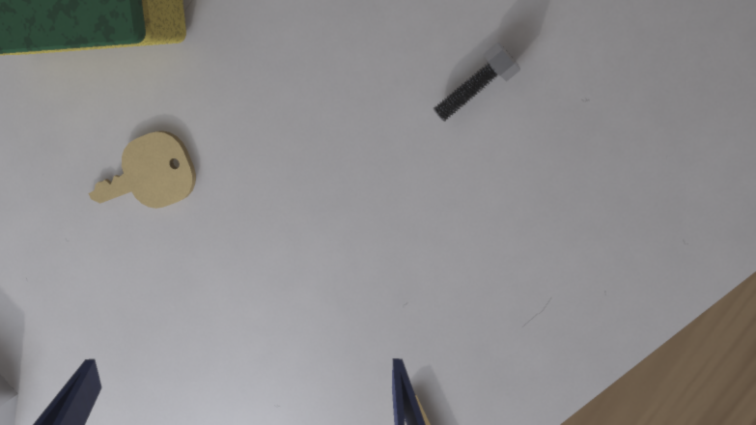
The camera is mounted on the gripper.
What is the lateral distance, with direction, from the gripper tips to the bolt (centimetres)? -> From here, 6 centimeters to the right.
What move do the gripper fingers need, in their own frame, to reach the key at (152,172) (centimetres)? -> It needs 5 centimeters to the left, 1 centimeter up and 9 centimeters forward.
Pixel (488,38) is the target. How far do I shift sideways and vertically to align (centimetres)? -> 7 centimeters to the right and 6 centimeters up.
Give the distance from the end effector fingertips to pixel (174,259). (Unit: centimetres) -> About 9 centimeters from pixel (174,259).
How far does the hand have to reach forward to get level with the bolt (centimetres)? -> Close to 7 centimeters.
